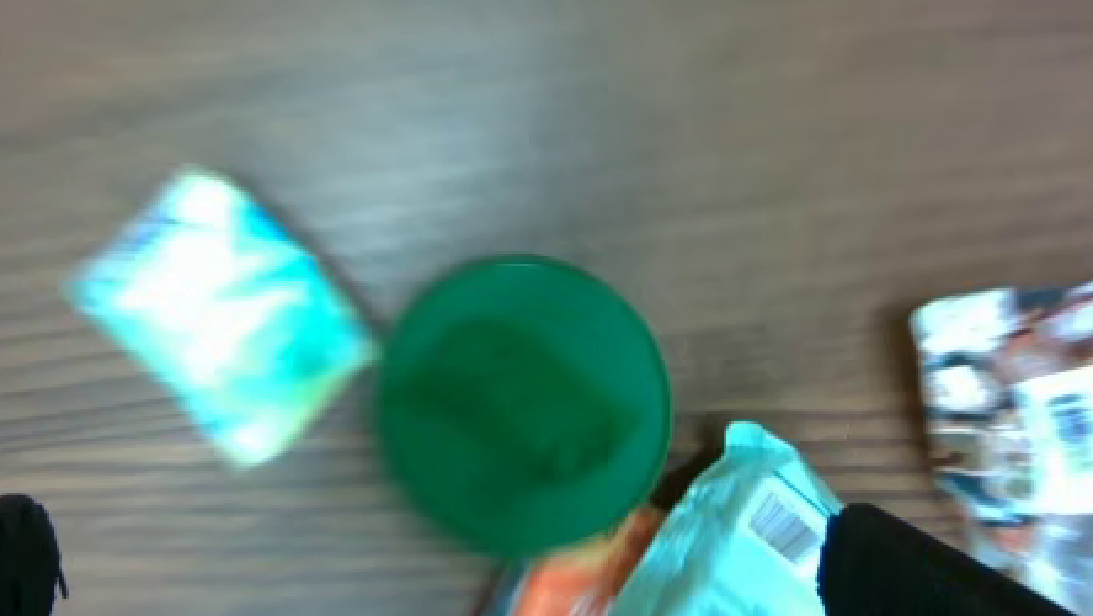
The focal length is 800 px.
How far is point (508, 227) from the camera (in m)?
0.254
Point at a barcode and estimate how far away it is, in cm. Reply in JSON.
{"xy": [1076, 425], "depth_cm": 21.9}
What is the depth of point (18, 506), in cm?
8.9
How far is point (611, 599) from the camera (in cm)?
22.6
